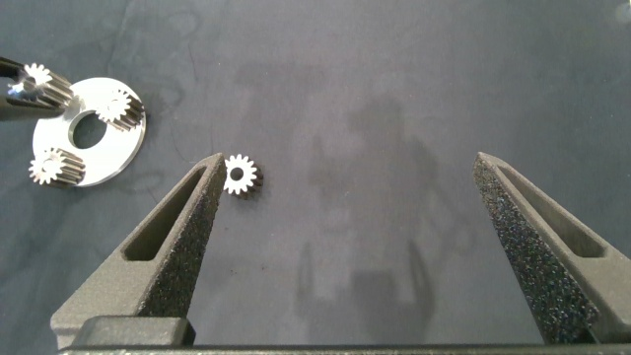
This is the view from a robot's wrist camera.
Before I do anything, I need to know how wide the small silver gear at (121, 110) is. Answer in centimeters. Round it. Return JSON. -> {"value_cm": 4}
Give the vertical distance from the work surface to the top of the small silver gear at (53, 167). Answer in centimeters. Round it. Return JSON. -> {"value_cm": 4}
